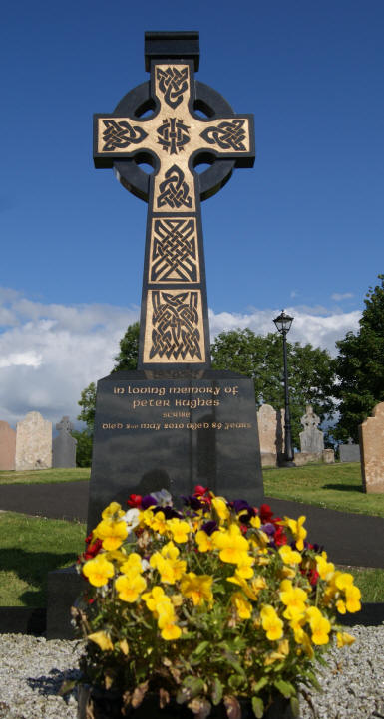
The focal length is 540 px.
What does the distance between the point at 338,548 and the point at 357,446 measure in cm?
2264

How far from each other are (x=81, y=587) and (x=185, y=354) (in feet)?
7.49

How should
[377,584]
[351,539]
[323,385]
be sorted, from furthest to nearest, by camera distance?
1. [323,385]
2. [351,539]
3. [377,584]

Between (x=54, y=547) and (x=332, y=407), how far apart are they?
147 feet

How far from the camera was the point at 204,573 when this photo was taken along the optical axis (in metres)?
2.10

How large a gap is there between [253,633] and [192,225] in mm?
4410

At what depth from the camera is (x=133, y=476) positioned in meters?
4.68

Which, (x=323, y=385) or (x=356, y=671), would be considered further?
(x=323, y=385)

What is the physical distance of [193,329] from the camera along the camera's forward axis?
17.7 feet

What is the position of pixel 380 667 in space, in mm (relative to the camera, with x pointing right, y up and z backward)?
(1290, -2112, -3688)

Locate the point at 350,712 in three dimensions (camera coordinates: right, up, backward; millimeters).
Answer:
(901, -2008, -3061)

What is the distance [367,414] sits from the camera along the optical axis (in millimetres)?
32719

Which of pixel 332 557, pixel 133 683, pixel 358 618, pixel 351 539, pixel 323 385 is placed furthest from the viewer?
pixel 323 385

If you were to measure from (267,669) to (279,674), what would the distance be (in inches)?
3.8

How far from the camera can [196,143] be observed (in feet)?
19.4

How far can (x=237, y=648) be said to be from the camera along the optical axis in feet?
6.21

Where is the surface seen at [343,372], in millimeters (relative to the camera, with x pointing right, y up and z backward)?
(10241, -910, -36406)

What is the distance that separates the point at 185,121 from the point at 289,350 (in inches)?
1880

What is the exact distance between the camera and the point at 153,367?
529cm

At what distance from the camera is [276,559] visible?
217 centimetres

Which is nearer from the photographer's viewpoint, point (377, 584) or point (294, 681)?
point (294, 681)

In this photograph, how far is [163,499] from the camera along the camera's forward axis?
2410 millimetres

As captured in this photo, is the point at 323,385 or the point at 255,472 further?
the point at 323,385
